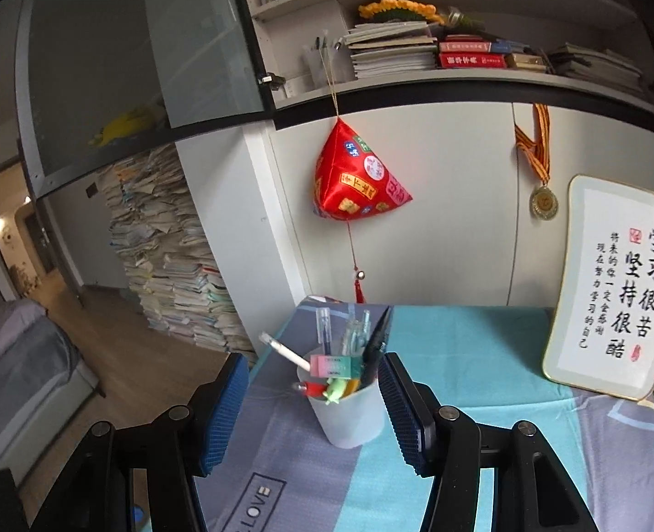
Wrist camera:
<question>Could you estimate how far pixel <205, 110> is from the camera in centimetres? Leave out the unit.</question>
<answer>41.3</answer>
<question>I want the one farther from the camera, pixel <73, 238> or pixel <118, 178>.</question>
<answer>pixel <73, 238></answer>
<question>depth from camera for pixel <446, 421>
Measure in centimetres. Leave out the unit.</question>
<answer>6.8</answer>
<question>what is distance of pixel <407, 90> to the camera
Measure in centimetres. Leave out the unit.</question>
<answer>45.5</answer>
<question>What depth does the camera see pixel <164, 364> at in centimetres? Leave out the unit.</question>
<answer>117.7</answer>
